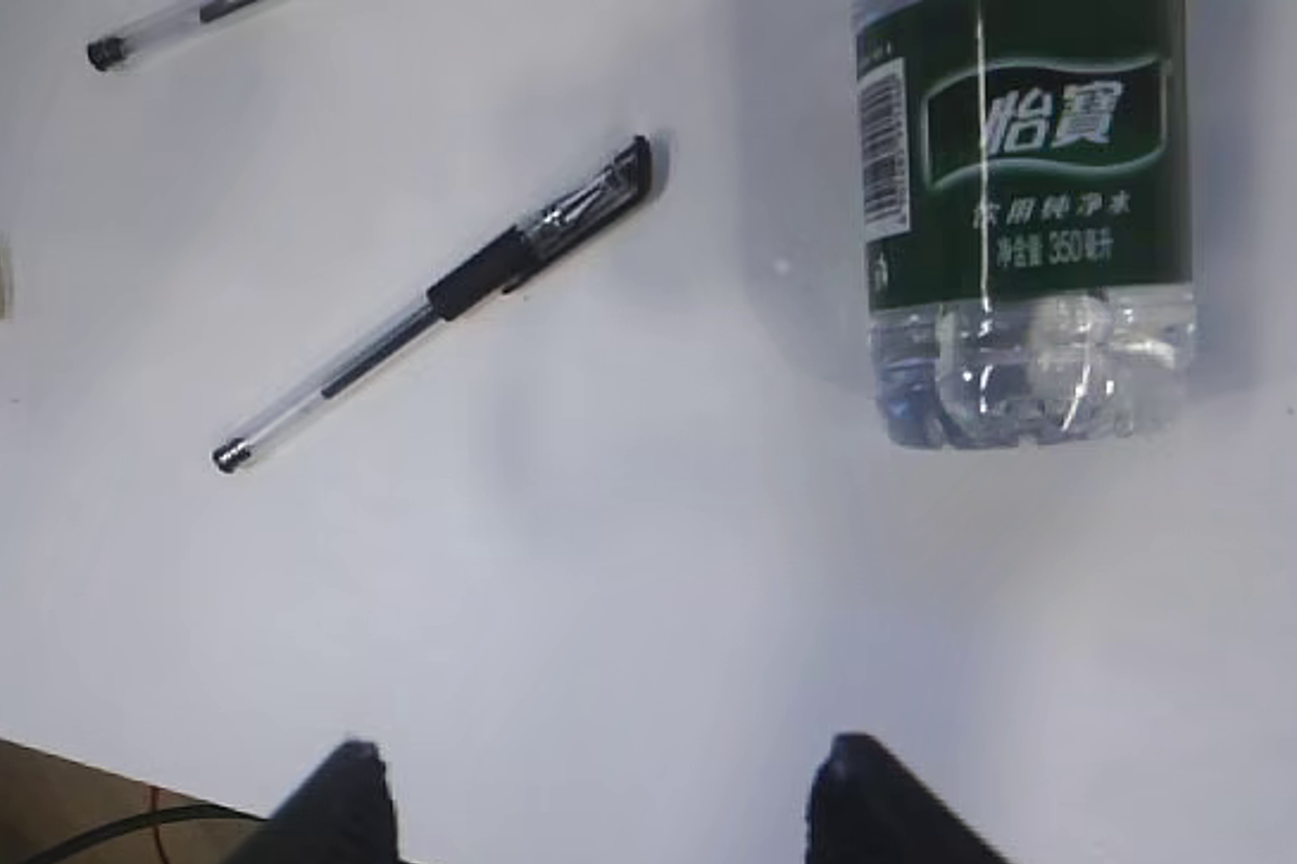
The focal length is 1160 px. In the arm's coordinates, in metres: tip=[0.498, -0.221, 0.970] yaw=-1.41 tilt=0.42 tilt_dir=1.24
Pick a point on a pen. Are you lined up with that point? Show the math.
Pen: at (612, 191)
Going straight down, the gripper lands at: (846, 477)
Error right in the image ≈ -0.059 m
Error up in the image ≈ 0.066 m
Image right, in the arm's axes = (cos(yaw), sin(yaw)) = (cos(-1.41), sin(-1.41)) = (0.160, -0.987)
Image up, in the arm's axes = (-sin(yaw), cos(yaw)) = (0.987, 0.160)
Move = error right · image right + error up · image up = -0.059 · (0.160, -0.987) + 0.066 · (0.987, 0.160) = (0.056, 0.069) m
New position = tip + move = (0.498, -0.221) + (0.056, 0.069) = (0.554, -0.152) m
Distance to move = √(0.056² + 0.069²) = 0.089 m
Lined up (within 0.02 m)? 0.089 ≥ 0.02, so no
